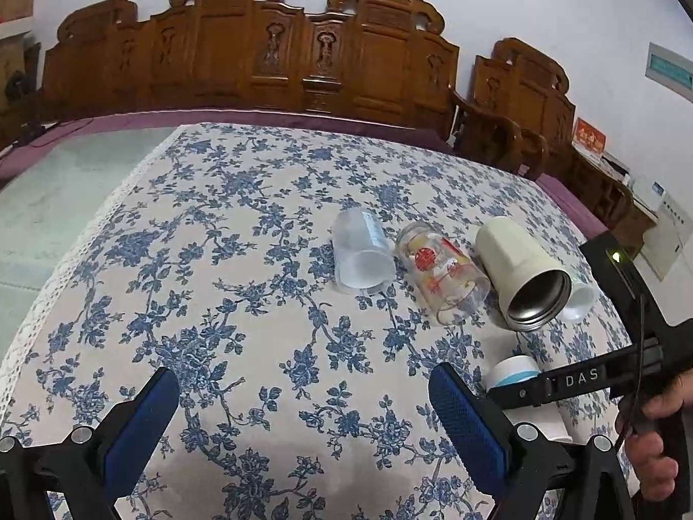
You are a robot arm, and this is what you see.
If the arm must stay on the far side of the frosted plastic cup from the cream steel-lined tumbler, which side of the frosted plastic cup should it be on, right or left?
Left.
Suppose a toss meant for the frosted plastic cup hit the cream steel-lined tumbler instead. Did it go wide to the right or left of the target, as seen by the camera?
Right.
